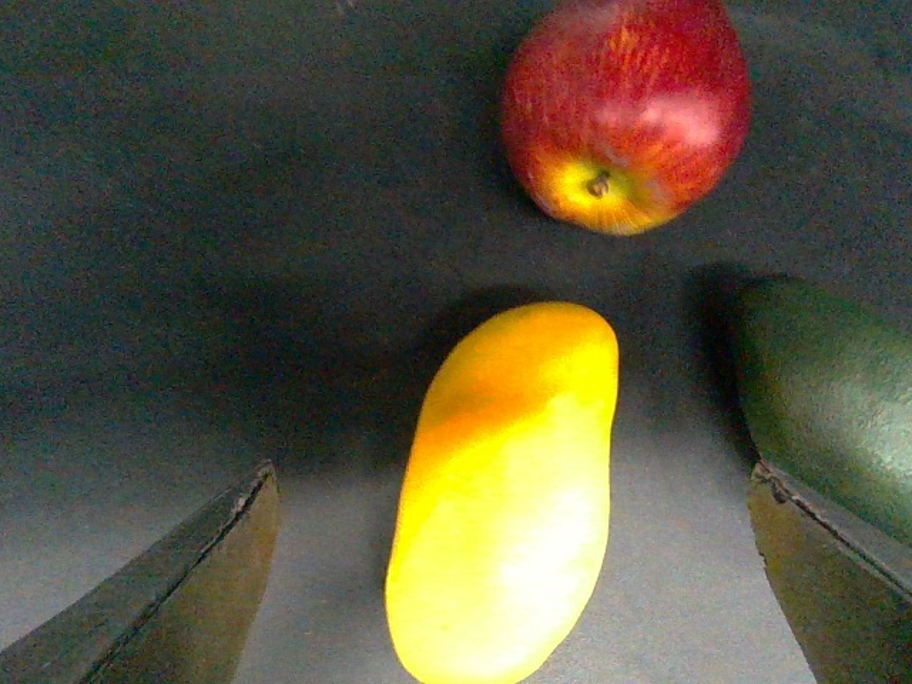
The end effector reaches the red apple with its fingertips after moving 3.5 centimetres to the right, 5.1 centimetres up and 8.0 centimetres forward.
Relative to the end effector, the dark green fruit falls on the right.
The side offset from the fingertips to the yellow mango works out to 0.4 centimetres to the right.
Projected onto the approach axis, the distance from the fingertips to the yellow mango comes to 2.6 centimetres.
